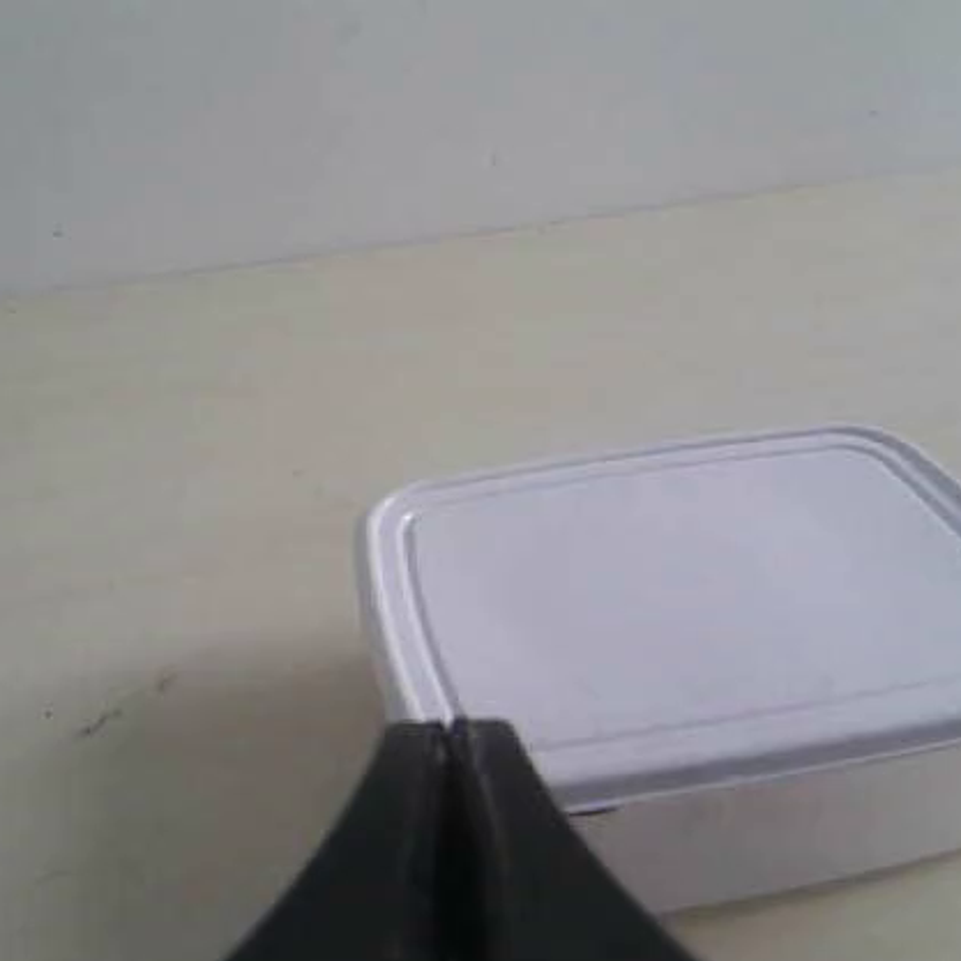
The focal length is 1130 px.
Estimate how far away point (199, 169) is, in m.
0.619
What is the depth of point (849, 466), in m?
0.359
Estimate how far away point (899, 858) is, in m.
0.310
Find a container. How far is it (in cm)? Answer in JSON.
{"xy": [775, 657], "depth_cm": 29.0}
